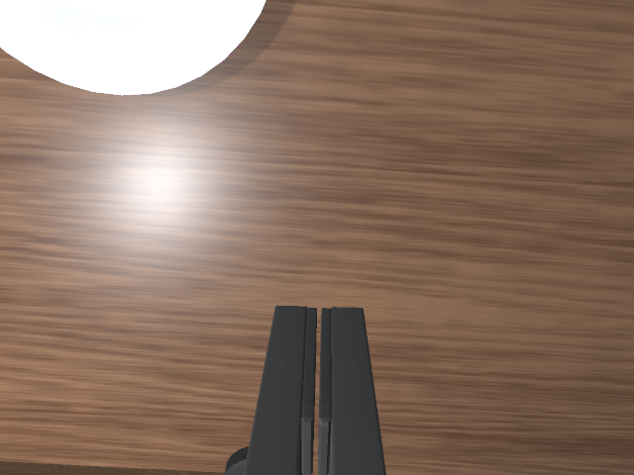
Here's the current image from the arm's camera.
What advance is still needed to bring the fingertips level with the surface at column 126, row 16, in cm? 30.0
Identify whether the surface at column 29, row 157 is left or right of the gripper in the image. left
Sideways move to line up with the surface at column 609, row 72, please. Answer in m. right: 0.209
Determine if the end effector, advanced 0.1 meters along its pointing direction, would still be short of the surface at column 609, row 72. Yes.
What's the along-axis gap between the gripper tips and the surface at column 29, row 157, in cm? 29.9
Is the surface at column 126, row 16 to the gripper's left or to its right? left
